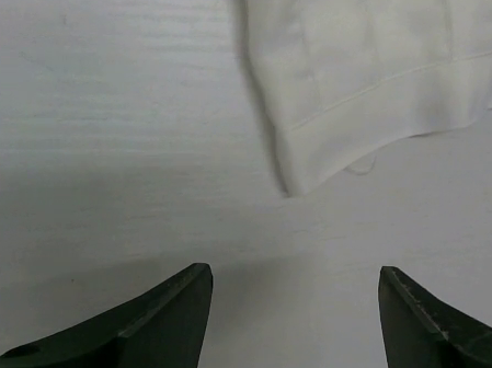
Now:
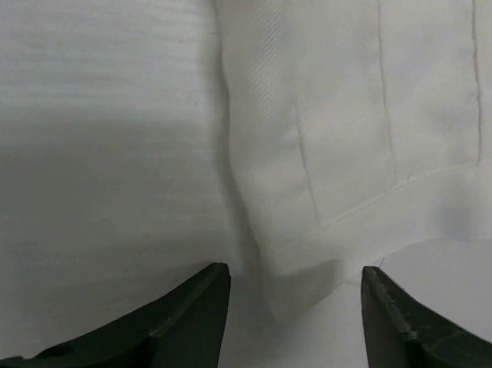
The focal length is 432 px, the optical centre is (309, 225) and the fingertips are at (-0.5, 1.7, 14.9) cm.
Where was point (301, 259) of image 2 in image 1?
[309, 138]
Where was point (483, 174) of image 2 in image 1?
[456, 70]
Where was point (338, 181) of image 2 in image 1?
[334, 71]
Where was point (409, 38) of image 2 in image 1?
out of view
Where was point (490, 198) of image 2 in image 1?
[463, 91]
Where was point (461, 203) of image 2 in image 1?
[438, 99]
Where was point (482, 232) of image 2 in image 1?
[459, 122]
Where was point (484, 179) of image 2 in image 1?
[457, 74]
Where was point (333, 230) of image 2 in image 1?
[333, 114]
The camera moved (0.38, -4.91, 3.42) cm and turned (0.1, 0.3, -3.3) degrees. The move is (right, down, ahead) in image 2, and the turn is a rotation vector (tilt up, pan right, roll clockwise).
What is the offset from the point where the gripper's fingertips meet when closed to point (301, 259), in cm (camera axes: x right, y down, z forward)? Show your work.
Match in image 1: (309, 138)
Lens distortion: small
With the camera's turn undone = (309, 138) rotated by (-0.1, -0.3, 3.3) degrees = (312, 139)
Disparity in y = 139 − 259 = -120 px
Pixels from centre = 139 − 225 = -86 px
Depth = (focal length × move down − pixels from centre × move ahead) / disparity = (432 × (-4.91) − (-86) × 3.42) / (-120) = (-2121.12 − (-294.12)) / (-120) = -1827 / (-120) = 15.2 cm
Right of the camera = (x − centre x) × depth / focal length = (301 − 309) × 15.2 / 432 = -0.3 cm
Down from the camera = (y − centre y) × depth / focal length = (259 − 225) × 15.2 / 432 = 1.2 cm
From the fingertips = (right, down, depth) − fingertips = (-0.3, 1.2, 15.2) − (-0.5, 1.7, 14.9) = (0.2, -0.5, 0.3) cm
Between the fingers? maybe
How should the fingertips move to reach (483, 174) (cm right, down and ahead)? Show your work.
Match in image 1: (456, 70)
Lens distortion: small
With the camera's turn undone = (456, 70) rotated by (-0.1, -0.3, 3.3) degrees = (462, 80)
Disparity in y = 80 − 174 = -94 px
Pixels from centre = 80 − 225 = -145 px
Depth = (focal length × move down − pixels from centre × move ahead) / disparity = (432 × (-4.91) − (-145) × 3.42) / (-94) = (-2121.12 − (-495.9)) / (-94) = -1625.22 / (-94) = 17.3 cm
Right of the camera = (x − centre x) × depth / focal length = (483 − 309) × 17.3 / 432 = 7.0 cm
Down from the camera = (y − centre y) × depth / focal length = (174 − 225) × 17.3 / 432 = -2.0 cm
From the fingertips = (right, down, depth) − fingertips = (7.0, -2.0, 17.3) − (-0.5, 1.7, 14.9) = (7.5, -3.7, 2.4) cm
Between the fingers? no
